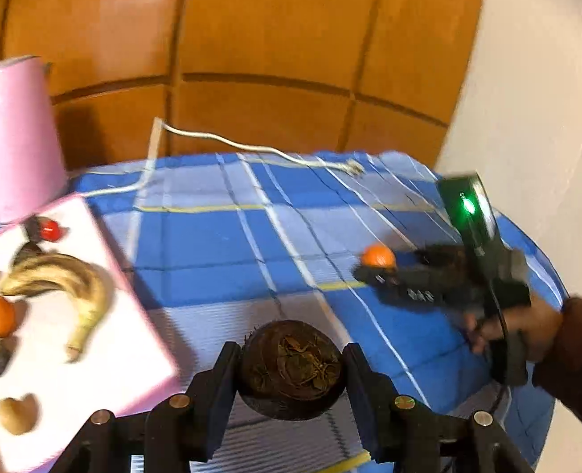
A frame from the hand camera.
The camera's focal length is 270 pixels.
(1) How far apart, point to point, are the blue plaid tablecloth at (213, 251) and the white floor at (101, 367)? Answer in meters. Answer in JSON.
Solution: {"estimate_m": 0.160}
(2) What's nearer the camera in this picture, the white floor at (101, 367) or the blue plaid tablecloth at (213, 251)? Answer in JSON.
Solution: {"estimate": "white floor"}
(3) What's the camera depth reading for the point at (178, 349)? Answer in meters. Answer in JSON.
Solution: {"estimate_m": 0.171}
(4) Give me the depth of the point at (285, 103). Answer in meters. Answer in JSON.
Solution: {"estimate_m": 0.527}
(5) Tell me the distance between the point at (79, 417) and the point at (202, 76). Answer in meters. Answer in JSON.
Solution: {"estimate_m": 0.531}
(6) Depth of the point at (438, 129) from the viewer? Answer in meters. Answer in JSON.
Solution: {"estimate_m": 0.706}
(7) In terms of depth, which comes first from the camera: the point at (384, 150) or the point at (202, 76)? Answer in JSON.
Solution: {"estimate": "point at (202, 76)"}
